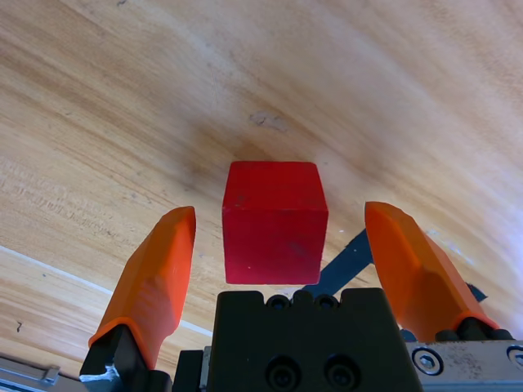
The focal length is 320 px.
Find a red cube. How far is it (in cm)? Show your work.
Location: (274, 212)
Opposite edges: (222, 222), (326, 222)
Apparent size = 326 - 222 = 104 px
Actual size: about 3.6 cm
Depth = focal length * actual size / apparent size = 320 * 3.6 / 104 = 11.1 cm
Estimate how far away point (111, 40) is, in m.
0.124
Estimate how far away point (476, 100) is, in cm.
13.6
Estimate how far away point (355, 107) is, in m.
0.138
